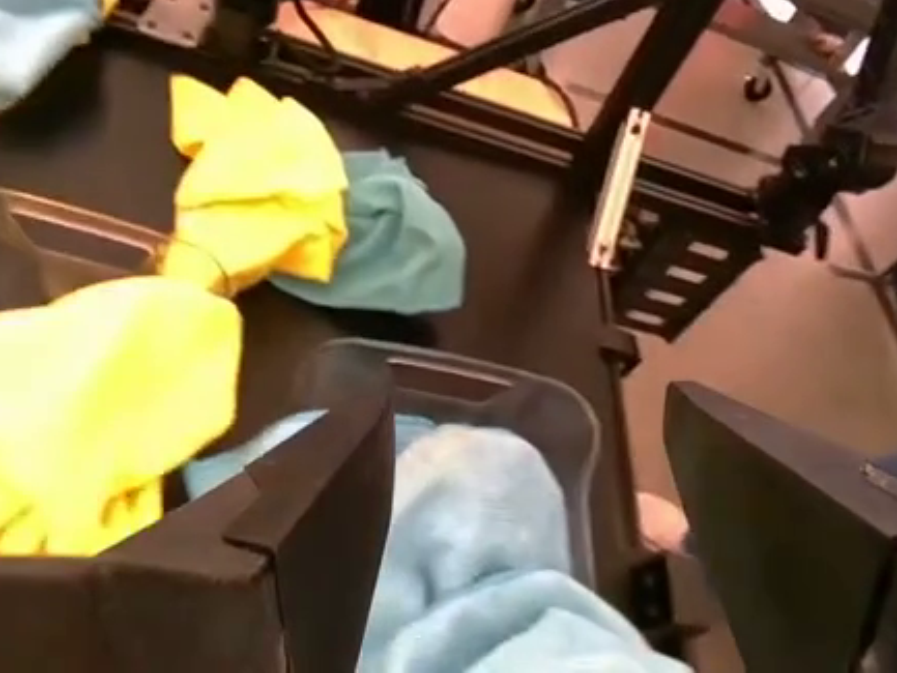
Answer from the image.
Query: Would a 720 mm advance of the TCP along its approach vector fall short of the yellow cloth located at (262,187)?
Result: no
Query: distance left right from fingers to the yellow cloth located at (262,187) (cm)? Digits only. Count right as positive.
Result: -14.6
